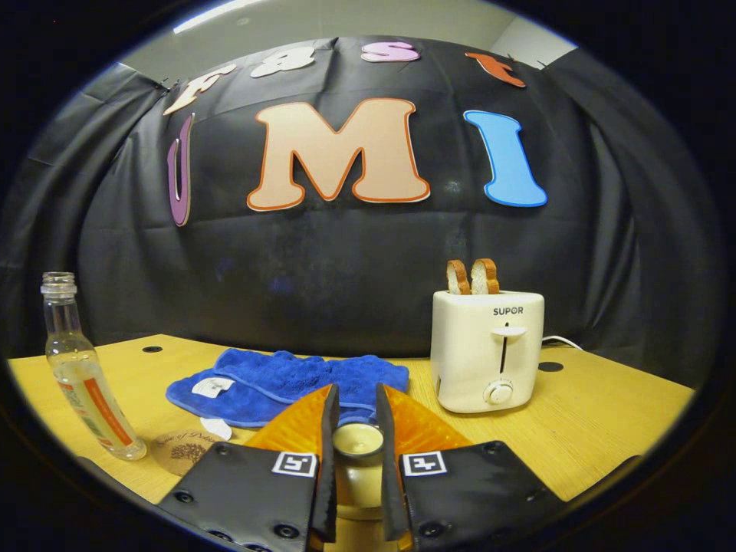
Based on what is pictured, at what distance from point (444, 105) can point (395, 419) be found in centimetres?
69.3

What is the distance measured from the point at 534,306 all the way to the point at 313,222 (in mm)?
420

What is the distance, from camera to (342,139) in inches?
17.78

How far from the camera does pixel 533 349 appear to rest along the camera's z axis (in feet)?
0.748

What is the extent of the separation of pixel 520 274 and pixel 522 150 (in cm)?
35.1

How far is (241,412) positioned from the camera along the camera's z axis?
0.772ft

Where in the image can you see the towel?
(286, 384)

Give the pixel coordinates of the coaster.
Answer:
[184,451]

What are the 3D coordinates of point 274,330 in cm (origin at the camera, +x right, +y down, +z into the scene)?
(-21.3, 14.0, 51.6)

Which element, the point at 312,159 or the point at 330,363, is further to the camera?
the point at 312,159

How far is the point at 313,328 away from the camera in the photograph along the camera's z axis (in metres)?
0.510

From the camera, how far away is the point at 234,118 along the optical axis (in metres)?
0.466

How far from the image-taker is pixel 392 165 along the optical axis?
18.06 inches

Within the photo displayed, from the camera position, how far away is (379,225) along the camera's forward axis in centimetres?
47.2

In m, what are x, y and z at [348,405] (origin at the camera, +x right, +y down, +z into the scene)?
(-0.022, 0.170, 0.246)

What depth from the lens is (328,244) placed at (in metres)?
0.479

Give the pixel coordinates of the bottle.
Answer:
[88, 376]

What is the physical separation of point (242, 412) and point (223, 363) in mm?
182

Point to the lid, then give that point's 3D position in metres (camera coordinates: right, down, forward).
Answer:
(358, 445), at (-0.003, 0.081, 0.080)

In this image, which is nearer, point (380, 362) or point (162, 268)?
point (380, 362)
